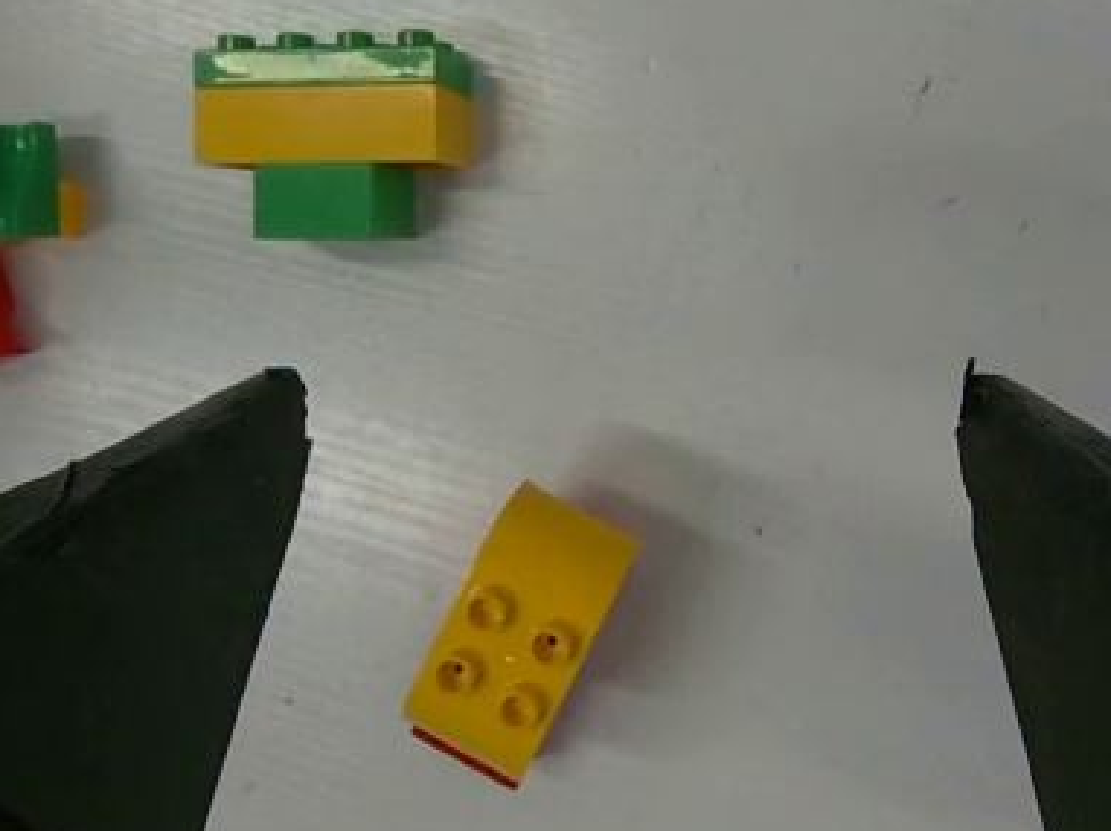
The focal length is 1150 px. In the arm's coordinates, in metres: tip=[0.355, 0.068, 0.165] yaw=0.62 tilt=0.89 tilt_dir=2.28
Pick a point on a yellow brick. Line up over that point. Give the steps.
Yellow brick: pixel (522, 652)
Going straight down, the gripper lands at: (724, 335)
Offset right in the image ≈ -0.040 m
Offset up in the image ≈ -0.067 m
Image right, in the arm's axes = (cos(yaw), sin(yaw)) = (cos(0.62), sin(0.62)) = (0.814, 0.581)
Image up, in the arm's axes = (-sin(yaw), cos(yaw)) = (-0.581, 0.814)
Move = offset right * image right + offset up * image up = -0.040 * (0.814, 0.581) + (-0.067) * (-0.581, 0.814) = (0.006, -0.078) m
Target = tip + move = (0.355, 0.068) + (0.006, -0.078) = (0.361, -0.010) m
Length of the move = sqrt(0.006^2 + (-0.078)^2) = 0.078 m
Lined up before moving (within 0.02 m)? 0.078 >= 0.02, so no
